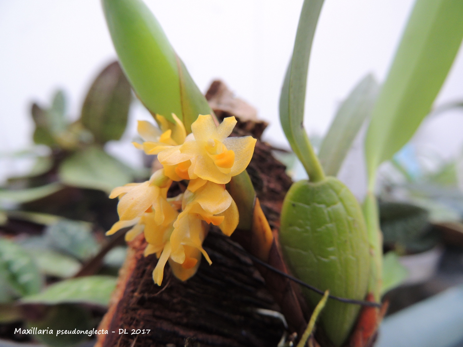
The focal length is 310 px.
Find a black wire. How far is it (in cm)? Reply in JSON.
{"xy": [312, 287], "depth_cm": 3.9}
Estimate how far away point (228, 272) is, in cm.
4.5
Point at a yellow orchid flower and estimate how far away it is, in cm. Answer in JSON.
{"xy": [210, 152], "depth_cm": 3.0}
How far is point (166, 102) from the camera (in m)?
0.038
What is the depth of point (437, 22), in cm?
4.5
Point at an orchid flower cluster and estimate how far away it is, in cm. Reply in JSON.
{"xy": [198, 198], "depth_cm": 3.1}
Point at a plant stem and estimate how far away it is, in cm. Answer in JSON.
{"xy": [311, 162], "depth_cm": 4.0}
